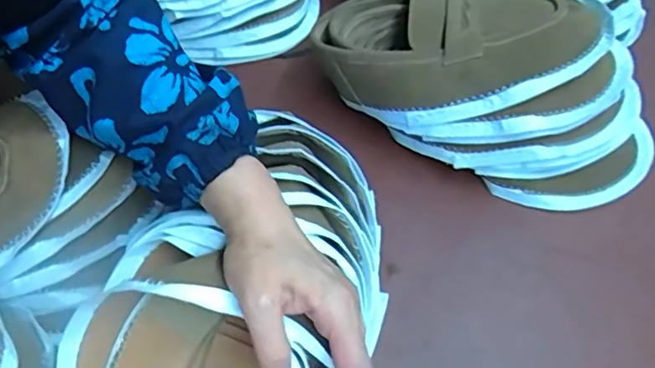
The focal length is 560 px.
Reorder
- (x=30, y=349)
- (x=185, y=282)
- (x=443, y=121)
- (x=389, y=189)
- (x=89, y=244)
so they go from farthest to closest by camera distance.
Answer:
1. (x=389, y=189)
2. (x=443, y=121)
3. (x=89, y=244)
4. (x=30, y=349)
5. (x=185, y=282)

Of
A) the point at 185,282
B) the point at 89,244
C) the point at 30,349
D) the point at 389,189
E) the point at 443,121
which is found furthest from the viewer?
the point at 389,189

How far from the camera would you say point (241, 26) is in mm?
657

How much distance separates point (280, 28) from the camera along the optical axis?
0.674m

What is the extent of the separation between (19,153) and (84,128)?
0.198 ft

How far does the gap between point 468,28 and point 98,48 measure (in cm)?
32.1

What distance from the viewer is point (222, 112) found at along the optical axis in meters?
0.366

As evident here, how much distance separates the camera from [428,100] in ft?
1.735

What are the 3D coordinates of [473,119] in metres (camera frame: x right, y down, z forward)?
(0.130, -0.058, 0.526)

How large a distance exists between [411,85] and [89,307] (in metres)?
0.332

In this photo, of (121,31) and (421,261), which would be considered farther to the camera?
(421,261)

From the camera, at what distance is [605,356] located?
1.773 feet

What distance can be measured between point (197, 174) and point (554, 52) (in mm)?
331

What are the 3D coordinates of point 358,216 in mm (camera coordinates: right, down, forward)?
(24, 27, 464)

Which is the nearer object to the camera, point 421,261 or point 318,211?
point 318,211

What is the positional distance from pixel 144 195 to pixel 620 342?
1.489ft

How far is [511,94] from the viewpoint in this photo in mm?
509

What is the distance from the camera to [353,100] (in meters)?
0.585

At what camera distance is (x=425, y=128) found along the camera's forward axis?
54.7cm

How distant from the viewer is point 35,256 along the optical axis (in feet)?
1.420

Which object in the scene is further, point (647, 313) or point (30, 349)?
point (647, 313)

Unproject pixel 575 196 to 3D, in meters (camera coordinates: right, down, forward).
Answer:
(0.245, 0.013, 0.583)

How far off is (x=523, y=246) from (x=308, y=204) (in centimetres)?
25.0
